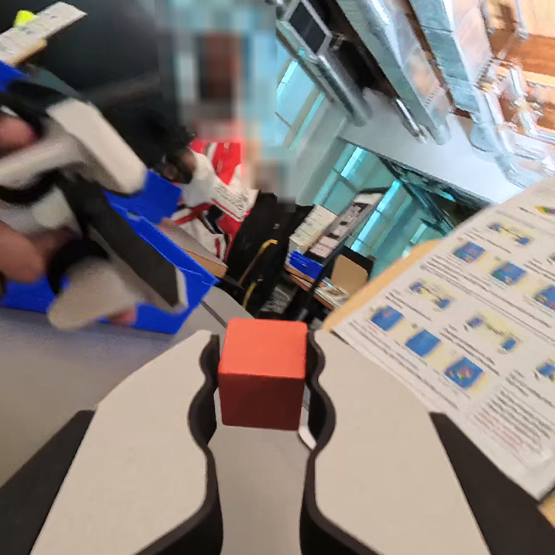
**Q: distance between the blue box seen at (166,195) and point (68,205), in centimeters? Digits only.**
86.5

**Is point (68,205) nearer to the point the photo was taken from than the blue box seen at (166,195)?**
yes

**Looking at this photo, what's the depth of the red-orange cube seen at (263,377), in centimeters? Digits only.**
11.7

